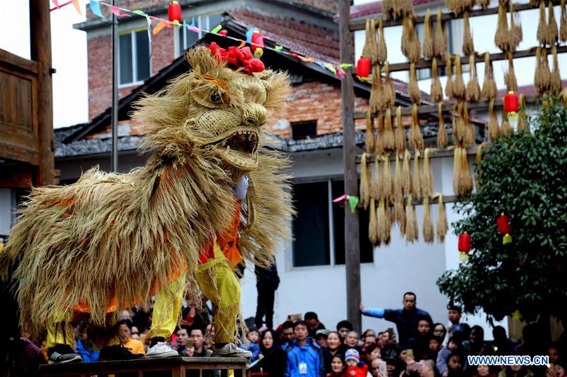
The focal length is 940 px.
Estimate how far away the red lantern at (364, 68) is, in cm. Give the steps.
Opposite edges: (363, 56), (363, 77)
Actual size ≈ 26.9 cm
Apparent size = 77 - 56 = 21 px
Distance from the camera = focal length × actual size / apparent size = 940 × 26.9 / 21 = 1204.1 cm
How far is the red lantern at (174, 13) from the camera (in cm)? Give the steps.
Opposite edges: (174, 0), (174, 23)
Actual size ≈ 25.3 cm
Apparent size = 23 - 0 = 23 px
Distance from the camera = focal length × actual size / apparent size = 940 × 25.3 / 23 = 1034.0 cm
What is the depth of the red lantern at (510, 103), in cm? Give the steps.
Opposite edges: (511, 90), (511, 112)
Actual size ≈ 26.5 cm
Apparent size = 112 - 90 = 22 px
Distance from the camera = focal length × actual size / apparent size = 940 × 26.5 / 22 = 1132.3 cm
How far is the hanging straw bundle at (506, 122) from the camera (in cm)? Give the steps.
Opposite edges: (504, 106), (504, 134)
Actual size ≈ 33.9 cm
Apparent size = 134 - 106 = 28 px
Distance from the camera = focal length × actual size / apparent size = 940 × 33.9 / 28 = 1138.1 cm
